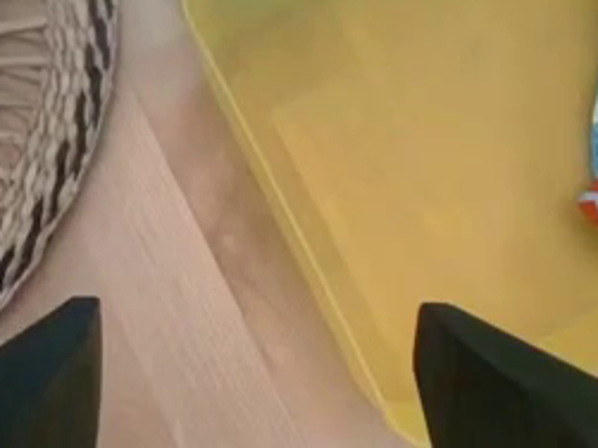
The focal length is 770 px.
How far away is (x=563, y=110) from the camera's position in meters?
0.340

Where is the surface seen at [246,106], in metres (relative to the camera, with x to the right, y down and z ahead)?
(-0.023, -0.050, 0.328)

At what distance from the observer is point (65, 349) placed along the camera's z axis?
81 millimetres

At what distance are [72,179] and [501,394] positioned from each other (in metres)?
0.252

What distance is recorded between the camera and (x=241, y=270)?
315 mm

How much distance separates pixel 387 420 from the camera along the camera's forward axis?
30.0 centimetres

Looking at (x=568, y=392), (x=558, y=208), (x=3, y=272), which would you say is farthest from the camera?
(x=558, y=208)

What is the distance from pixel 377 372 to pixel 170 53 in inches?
6.28

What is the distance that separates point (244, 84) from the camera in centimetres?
33.0

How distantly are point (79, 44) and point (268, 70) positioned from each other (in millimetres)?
82

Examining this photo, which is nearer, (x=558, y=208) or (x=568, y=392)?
(x=568, y=392)

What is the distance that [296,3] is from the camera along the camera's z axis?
0.317 m

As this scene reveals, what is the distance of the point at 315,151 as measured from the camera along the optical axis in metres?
0.328

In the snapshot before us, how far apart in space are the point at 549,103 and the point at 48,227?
0.708 feet

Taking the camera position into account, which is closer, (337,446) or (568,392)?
(568,392)

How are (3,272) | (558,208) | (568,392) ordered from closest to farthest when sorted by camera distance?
1. (568,392)
2. (3,272)
3. (558,208)

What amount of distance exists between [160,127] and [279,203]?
0.063 m

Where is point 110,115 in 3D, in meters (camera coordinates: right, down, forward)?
(-0.081, -0.047, 0.323)

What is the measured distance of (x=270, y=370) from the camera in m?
0.307

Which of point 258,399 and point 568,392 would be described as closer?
point 568,392

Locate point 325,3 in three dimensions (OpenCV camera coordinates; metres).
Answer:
(0.010, -0.093, 0.328)

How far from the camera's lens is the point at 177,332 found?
30.7cm

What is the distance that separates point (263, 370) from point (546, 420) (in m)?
0.234
